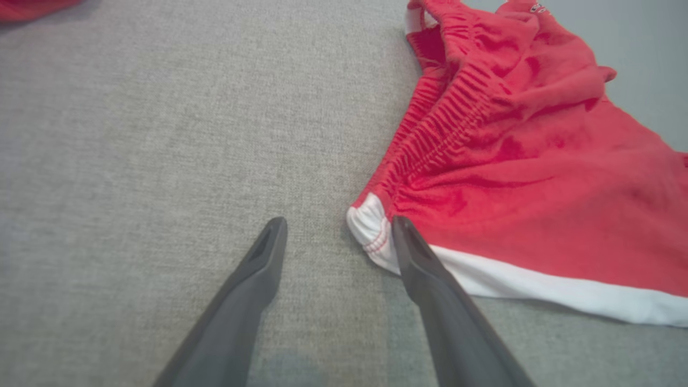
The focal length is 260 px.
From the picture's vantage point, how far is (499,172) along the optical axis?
0.122 m

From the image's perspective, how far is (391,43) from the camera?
0.185m

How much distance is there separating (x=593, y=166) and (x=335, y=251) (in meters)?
0.135

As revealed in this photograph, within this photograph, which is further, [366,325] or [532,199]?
[532,199]

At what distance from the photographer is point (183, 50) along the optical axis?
0.434 ft

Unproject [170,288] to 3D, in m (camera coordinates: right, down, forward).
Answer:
(-0.056, 0.027, 0.084)

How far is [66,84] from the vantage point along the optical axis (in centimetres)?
10.7

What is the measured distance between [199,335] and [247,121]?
92 millimetres

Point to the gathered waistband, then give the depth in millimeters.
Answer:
(441, 123), 115 millimeters

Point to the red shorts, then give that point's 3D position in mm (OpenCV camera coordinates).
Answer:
(537, 187), at (92, -9, 124)

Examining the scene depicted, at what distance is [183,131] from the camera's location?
109 mm

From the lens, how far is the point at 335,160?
0.120m

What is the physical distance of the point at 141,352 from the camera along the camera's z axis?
76 millimetres

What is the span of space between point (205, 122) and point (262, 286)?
0.261 feet

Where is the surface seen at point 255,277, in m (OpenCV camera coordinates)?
(-0.025, 0.020, 0.074)

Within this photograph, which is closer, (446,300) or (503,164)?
(446,300)

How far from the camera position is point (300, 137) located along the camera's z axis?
122mm

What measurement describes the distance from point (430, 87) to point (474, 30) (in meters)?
0.039

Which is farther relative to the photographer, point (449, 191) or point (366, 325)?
point (449, 191)
